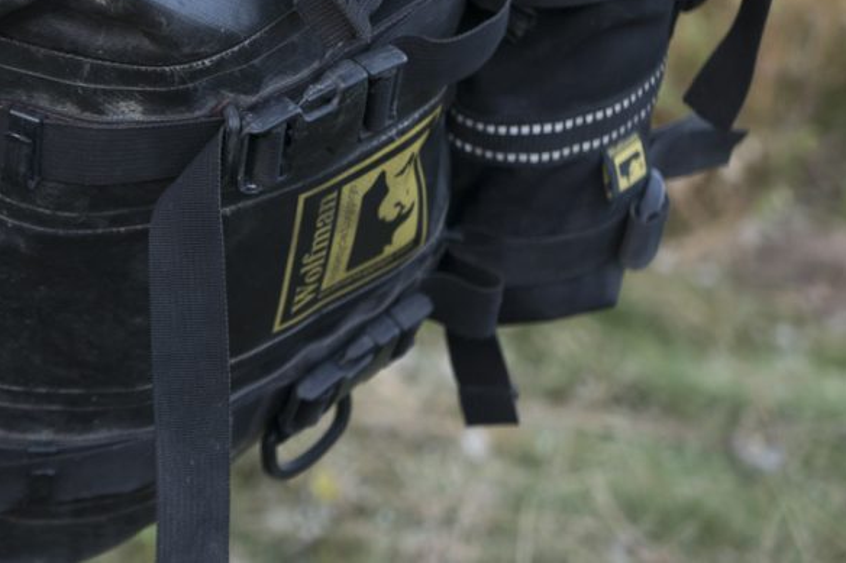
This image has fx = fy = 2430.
1. From this vantage point, how far off is the bottle holder pouch at (572, 60)?
1053 millimeters
2. Determine whether the strap buckle at (339, 385) or the spot at (45, 15) is closer to the camera.
the spot at (45, 15)
3. From the bottle holder pouch at (572, 60), how far is the wolfman logo patch at (357, 226)?
131 millimeters
4. Which sits closer to the camera, the spot at (593, 175) or the spot at (236, 74), in this frame?
the spot at (236, 74)
5. Using depth, how far is the spot at (593, 175) from the strap buckle at (339, 385)?
154 millimeters
6. Tell me how far into the scene the wolfman logo patch at (357, 226) sits, measured from the camera.
1001 millimeters
